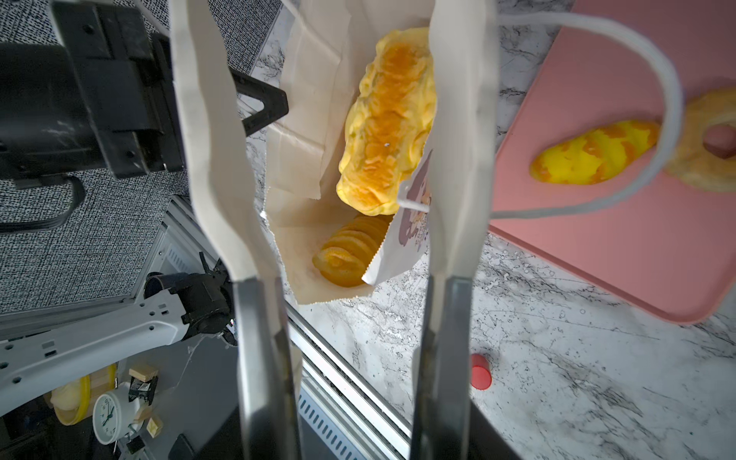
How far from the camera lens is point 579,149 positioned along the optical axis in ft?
1.02

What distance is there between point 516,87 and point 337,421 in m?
0.57

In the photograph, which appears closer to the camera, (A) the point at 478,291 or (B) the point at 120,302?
(A) the point at 478,291

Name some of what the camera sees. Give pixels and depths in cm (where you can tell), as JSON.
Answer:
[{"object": "pink tray", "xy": [597, 239], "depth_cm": 32.7}, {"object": "small red cylinder", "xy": [479, 372], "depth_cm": 33.6}, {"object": "ring cake", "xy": [708, 139]}, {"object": "ridged bun", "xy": [350, 255], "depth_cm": 19.3}, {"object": "long fake bread loaf", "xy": [388, 119], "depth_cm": 18.2}]

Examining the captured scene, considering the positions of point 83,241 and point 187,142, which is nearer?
point 187,142

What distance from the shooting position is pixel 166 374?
59.7 centimetres

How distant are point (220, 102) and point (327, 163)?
0.16 meters

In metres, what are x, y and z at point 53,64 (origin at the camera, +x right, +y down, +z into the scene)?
(-0.137, -0.066, 0.115)

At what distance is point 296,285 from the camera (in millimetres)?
182

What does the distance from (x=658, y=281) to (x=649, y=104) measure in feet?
0.66

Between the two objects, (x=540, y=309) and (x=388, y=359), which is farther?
(x=388, y=359)

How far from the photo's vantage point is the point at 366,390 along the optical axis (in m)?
0.43

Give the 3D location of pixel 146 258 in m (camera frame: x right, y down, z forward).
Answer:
(-0.541, 0.092, 0.660)

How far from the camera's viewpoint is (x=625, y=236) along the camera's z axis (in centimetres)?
31.7

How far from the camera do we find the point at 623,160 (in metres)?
0.30

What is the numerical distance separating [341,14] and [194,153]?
186 millimetres

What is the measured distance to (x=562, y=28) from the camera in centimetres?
35.3

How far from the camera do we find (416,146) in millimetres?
181
